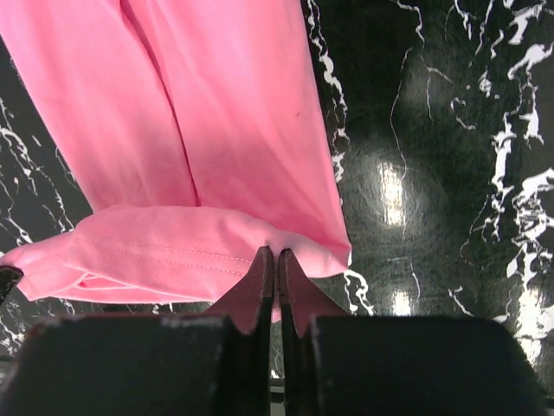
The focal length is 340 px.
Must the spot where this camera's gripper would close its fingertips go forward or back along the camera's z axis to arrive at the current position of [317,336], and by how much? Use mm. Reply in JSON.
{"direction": "back", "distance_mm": 114}

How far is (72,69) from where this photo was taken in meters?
0.249

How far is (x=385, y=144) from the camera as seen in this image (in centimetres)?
22.8

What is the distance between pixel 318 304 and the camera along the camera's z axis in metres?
0.085

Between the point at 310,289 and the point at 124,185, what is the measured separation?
238 mm

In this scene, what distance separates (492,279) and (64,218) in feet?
1.267

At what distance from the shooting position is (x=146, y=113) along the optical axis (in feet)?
0.824

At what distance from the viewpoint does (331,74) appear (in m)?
0.216

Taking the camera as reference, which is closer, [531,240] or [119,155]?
[531,240]

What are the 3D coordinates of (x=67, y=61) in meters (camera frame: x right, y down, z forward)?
(-0.158, -0.111, 0.248)

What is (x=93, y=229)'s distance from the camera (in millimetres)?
184

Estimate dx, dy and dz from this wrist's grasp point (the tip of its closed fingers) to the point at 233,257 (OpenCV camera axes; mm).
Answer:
(-20, 2, 11)

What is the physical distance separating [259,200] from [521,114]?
17.8 cm

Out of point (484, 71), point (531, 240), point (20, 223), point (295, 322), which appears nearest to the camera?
point (295, 322)

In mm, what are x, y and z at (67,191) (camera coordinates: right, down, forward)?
(-201, -19, 316)

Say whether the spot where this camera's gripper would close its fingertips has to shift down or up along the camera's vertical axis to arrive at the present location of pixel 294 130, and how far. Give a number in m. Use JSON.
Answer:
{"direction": "up", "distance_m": 0.074}

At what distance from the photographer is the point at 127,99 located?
0.250m

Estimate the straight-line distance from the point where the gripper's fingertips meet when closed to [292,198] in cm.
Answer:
10.8

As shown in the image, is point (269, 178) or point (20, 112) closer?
point (269, 178)

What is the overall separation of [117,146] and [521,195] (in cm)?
29.6

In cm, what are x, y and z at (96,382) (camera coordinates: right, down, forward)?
(-1.7, 1.5, 3.0)

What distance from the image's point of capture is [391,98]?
0.214 metres

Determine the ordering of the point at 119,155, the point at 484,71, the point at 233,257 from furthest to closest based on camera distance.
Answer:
1. the point at 119,155
2. the point at 484,71
3. the point at 233,257

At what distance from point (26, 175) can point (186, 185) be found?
0.573ft

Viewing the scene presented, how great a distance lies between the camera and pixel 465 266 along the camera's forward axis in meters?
0.255

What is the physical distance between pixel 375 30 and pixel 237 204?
150mm

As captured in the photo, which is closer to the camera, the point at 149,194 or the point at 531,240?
the point at 531,240
